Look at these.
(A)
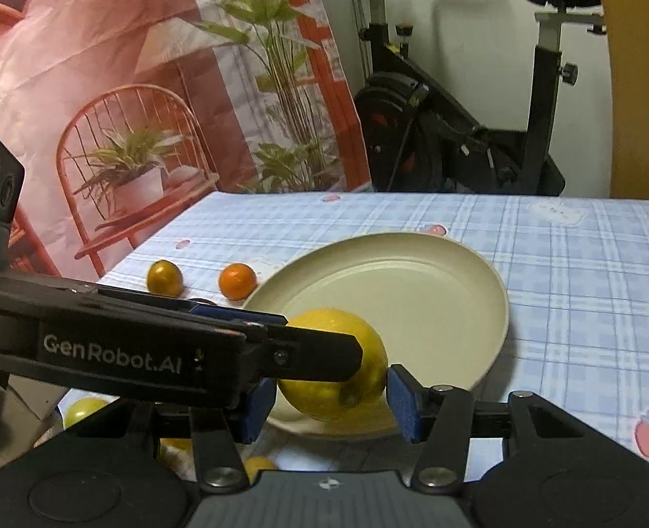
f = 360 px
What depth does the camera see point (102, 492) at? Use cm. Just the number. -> 4.3
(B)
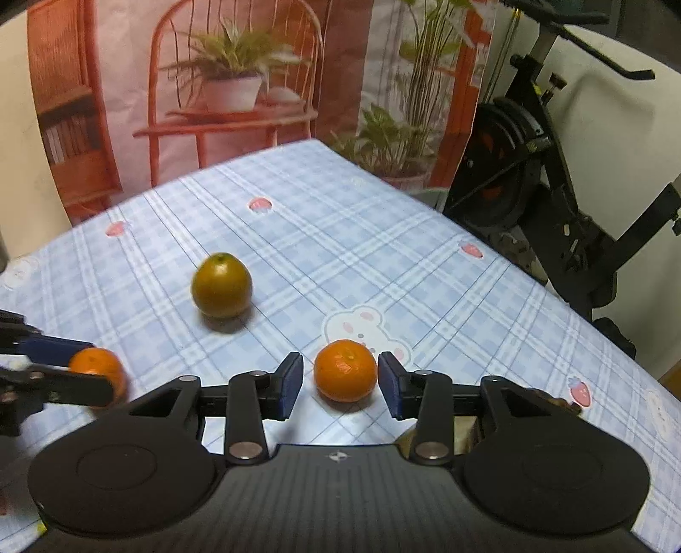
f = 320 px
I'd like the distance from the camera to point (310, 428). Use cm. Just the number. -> 16.6
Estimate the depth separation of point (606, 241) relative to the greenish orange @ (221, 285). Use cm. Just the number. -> 42.1
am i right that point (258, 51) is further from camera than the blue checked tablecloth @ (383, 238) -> Yep
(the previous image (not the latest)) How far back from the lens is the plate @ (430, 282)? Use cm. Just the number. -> 27.3
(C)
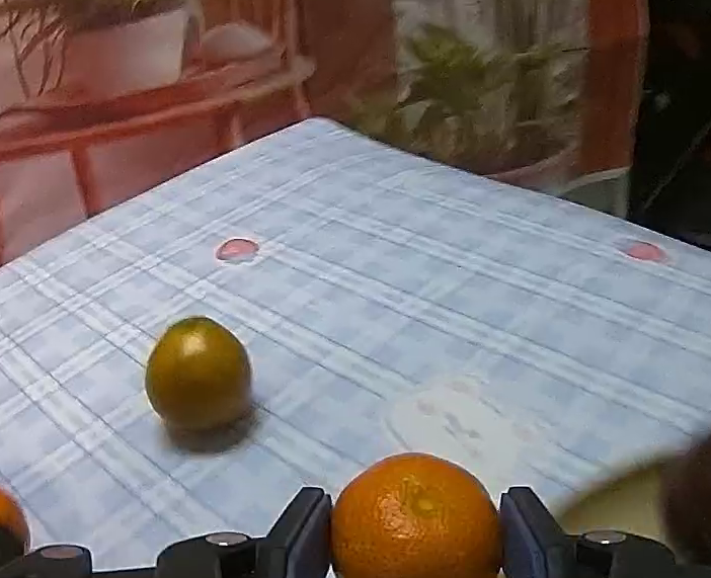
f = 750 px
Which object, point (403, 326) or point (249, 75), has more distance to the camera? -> point (249, 75)
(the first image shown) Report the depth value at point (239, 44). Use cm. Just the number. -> 86.6
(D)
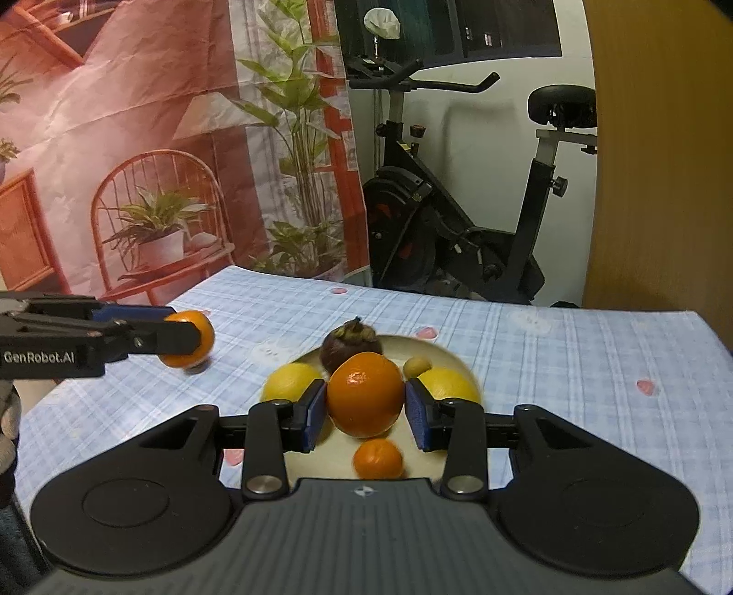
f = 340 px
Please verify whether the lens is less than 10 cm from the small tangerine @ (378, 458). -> Nope
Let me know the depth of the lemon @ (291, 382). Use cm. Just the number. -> 26.8
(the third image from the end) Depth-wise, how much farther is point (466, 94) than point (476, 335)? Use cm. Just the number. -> 54.2
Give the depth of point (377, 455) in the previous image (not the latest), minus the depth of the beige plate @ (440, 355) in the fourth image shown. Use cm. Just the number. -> -4.5
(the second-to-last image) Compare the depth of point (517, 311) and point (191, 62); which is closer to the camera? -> point (517, 311)
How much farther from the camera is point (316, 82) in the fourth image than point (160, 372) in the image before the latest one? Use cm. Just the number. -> 65.9
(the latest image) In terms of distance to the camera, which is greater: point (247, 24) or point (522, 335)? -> point (247, 24)
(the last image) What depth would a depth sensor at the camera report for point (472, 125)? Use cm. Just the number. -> 112.7
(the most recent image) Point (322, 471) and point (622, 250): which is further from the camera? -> point (622, 250)
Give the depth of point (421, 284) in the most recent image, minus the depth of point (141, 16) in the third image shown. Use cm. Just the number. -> 54.1
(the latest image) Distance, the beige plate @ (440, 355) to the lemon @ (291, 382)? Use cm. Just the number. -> 14.4
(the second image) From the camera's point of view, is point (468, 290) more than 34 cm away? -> Nope
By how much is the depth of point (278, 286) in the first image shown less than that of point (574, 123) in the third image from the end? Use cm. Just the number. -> 48.2
